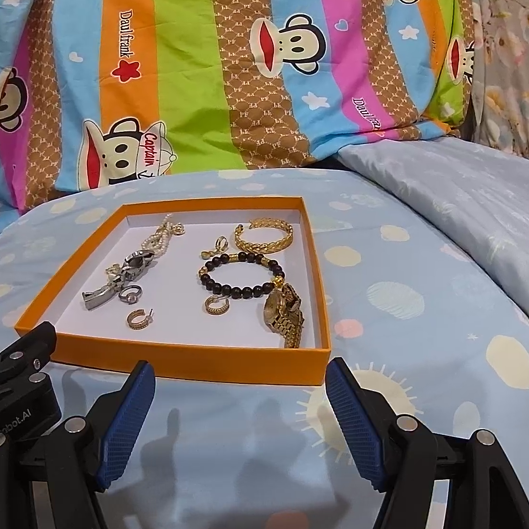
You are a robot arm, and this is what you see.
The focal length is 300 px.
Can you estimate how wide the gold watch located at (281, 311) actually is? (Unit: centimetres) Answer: 2.6 centimetres
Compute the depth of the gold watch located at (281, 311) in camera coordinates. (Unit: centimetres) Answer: 18.8 centimetres
